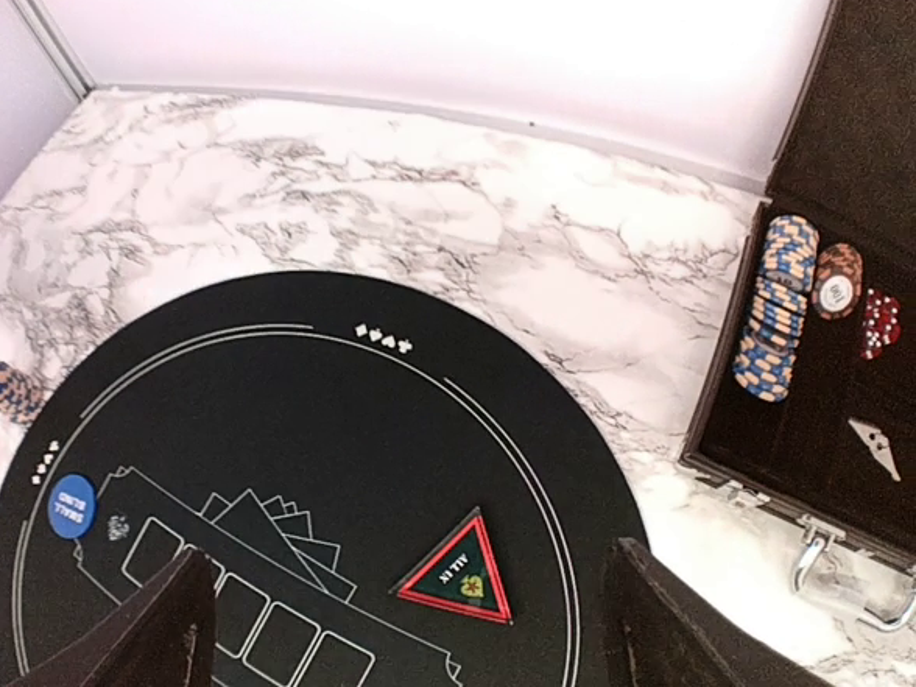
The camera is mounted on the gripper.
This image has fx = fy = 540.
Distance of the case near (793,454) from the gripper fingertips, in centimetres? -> 27
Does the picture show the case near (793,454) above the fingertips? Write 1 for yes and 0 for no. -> 1
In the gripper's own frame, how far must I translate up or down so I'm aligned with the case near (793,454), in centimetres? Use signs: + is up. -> -9
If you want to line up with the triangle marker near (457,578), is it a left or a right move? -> right
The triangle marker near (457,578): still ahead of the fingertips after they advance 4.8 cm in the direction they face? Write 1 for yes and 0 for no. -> 1
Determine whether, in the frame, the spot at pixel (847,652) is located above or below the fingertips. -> below
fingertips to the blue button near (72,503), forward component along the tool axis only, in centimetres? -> 17
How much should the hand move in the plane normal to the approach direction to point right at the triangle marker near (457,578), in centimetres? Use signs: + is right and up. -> (3, -16)
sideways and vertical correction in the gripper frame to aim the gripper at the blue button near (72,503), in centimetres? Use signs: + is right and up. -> (-24, -18)
